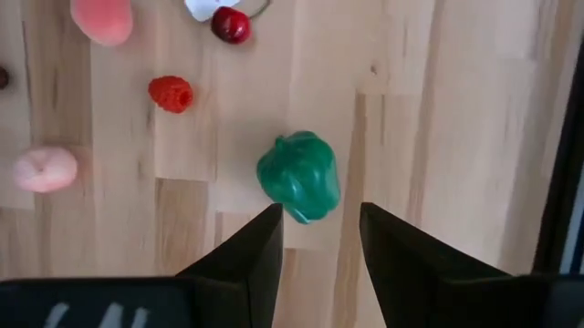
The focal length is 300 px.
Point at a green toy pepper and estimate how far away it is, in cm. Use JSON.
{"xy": [297, 167], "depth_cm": 16.0}
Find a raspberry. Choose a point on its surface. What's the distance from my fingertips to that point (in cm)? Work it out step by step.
Where the fingertips would meet: pixel (326, 214), depth ~ 10.9 cm
Raspberry: pixel (169, 87), depth ~ 17.8 cm
Forward = object depth - fingertip depth = 17.8 - 10.9 = 6.9 cm
Right of the fingertips ~ -8.8 cm
Down from the fingertips ~ -6.5 cm
Distance = sqrt(forward**2 + right**2 + down**2) = sqrt(6.9**2 + (-8.8)**2 + (-6.5)**2) = 12.9 cm
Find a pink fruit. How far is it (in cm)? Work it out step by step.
Position in the image: (46, 167)
Edge pixels: (45, 147), (45, 191)
Span in pixels = 191 - 147 = 44 px
Real span ~ 2.9 cm
Depth = focal length * real span / span in pixels = 300 * 2.9 / 44 = 19.8 cm
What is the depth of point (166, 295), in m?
0.04
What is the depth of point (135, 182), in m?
0.21
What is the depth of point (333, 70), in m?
0.20
